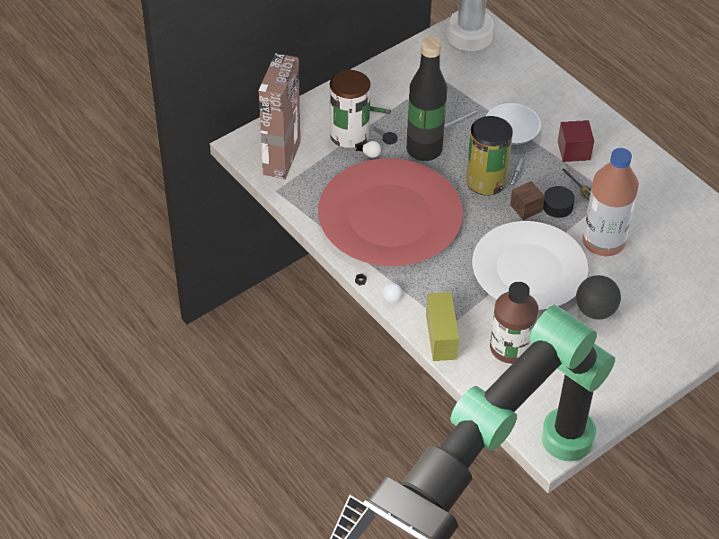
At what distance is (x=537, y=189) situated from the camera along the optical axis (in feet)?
7.917

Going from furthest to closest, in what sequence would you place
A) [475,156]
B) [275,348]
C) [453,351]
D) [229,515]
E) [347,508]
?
[275,348], [229,515], [475,156], [453,351], [347,508]

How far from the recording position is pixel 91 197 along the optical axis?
328.7 centimetres

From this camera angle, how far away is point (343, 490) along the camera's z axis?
2827mm

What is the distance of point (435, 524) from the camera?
180.4 centimetres

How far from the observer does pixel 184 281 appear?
9.743 ft

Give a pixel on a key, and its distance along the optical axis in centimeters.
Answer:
[386, 136], 253.1 centimeters

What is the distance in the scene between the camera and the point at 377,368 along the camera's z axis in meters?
3.006

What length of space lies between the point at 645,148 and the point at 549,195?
216mm

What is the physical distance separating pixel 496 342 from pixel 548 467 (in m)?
0.205

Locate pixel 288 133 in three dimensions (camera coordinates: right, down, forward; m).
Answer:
(-0.113, -0.216, 2.417)

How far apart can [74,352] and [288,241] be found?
0.484m

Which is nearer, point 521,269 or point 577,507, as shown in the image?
point 521,269

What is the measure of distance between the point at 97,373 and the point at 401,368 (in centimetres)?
59.7

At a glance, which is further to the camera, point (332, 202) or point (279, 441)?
point (279, 441)

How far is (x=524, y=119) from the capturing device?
2554mm

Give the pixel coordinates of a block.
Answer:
[575, 141]

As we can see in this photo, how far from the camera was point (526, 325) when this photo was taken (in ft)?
7.133

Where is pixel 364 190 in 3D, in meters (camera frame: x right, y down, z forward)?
(0.008, -0.126, 2.451)
